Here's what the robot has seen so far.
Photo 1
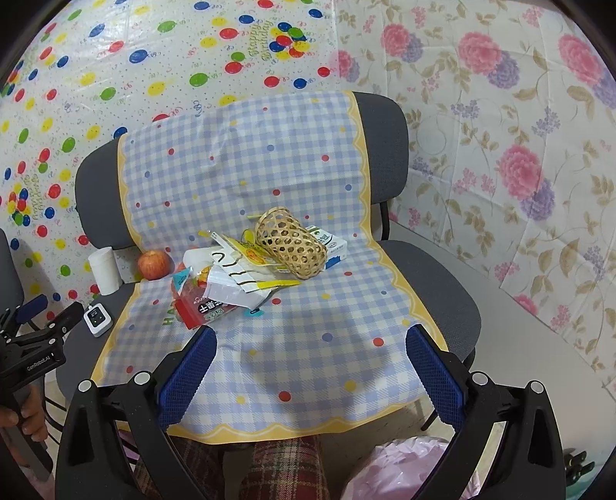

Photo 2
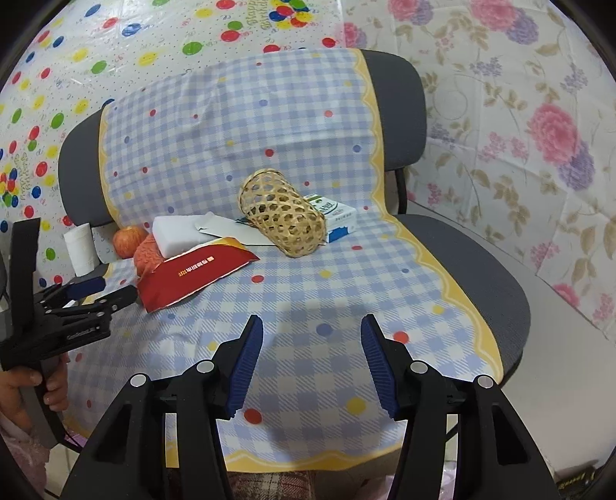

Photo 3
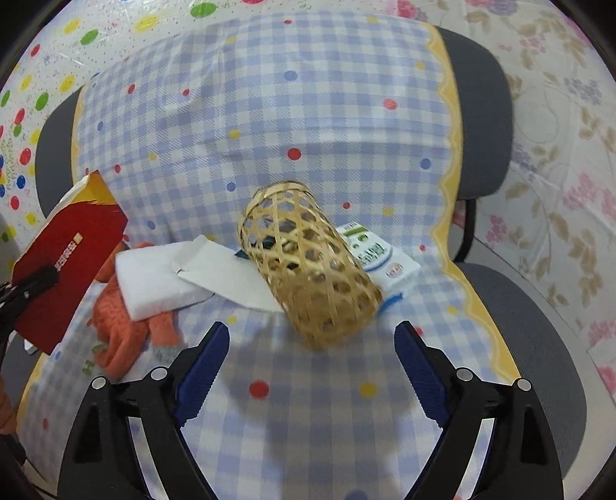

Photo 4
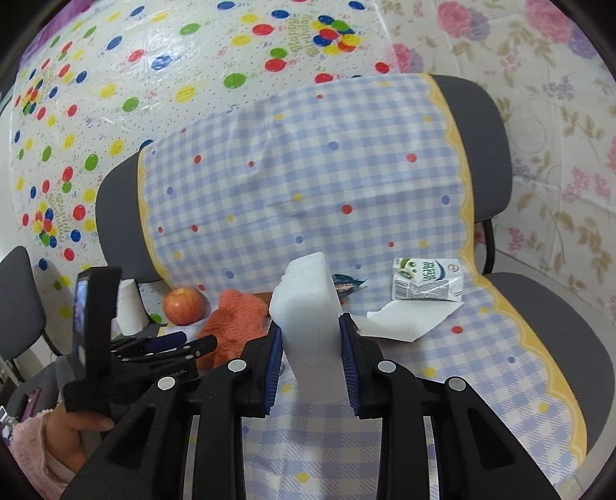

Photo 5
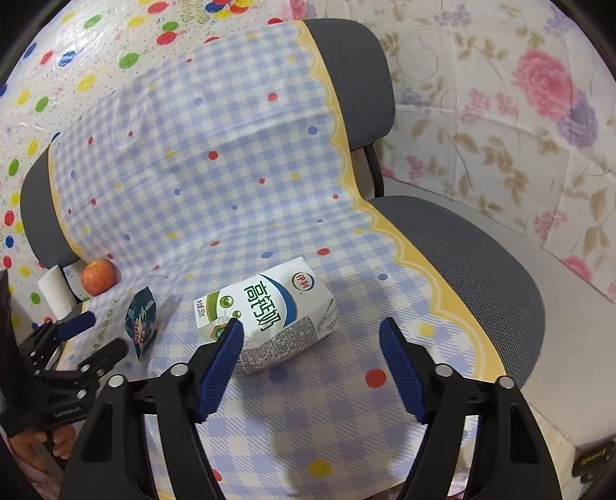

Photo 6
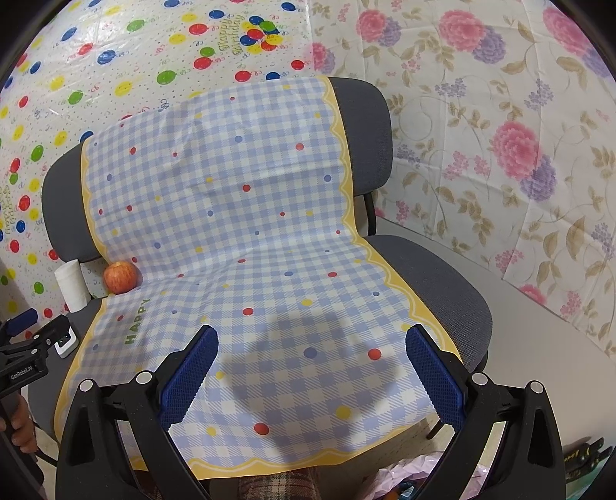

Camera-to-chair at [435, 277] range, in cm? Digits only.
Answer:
34
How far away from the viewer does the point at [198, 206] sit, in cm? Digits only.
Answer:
42
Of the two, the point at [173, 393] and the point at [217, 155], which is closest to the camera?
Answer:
point at [173, 393]
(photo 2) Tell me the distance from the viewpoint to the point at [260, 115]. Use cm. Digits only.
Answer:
36
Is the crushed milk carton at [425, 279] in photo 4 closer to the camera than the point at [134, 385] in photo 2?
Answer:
Nope.
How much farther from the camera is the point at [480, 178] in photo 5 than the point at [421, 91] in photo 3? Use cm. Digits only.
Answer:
12
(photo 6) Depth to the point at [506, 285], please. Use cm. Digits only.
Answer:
39
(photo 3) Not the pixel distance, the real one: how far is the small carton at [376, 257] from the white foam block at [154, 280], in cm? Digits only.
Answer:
23
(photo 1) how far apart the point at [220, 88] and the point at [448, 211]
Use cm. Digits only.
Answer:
71
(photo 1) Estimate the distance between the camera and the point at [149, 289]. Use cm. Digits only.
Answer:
45
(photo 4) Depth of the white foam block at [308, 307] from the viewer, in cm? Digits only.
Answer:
10
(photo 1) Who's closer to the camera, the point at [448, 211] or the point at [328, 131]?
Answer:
point at [328, 131]
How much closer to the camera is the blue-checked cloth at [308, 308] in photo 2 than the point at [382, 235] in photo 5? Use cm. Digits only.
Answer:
4
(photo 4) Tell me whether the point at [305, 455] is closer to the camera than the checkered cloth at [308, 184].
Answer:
Yep.
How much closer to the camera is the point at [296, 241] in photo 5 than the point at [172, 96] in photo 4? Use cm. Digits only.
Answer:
7
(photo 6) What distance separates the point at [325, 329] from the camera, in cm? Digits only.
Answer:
29
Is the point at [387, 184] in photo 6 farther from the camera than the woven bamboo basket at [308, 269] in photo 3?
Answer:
Yep.
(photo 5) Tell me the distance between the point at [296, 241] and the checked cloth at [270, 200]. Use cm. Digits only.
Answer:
11
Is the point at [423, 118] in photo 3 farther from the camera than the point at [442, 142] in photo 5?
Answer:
Nope.
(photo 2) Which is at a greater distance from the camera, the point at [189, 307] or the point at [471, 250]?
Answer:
point at [471, 250]
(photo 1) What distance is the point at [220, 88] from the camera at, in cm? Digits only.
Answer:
50
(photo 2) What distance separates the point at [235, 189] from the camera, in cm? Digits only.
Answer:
42
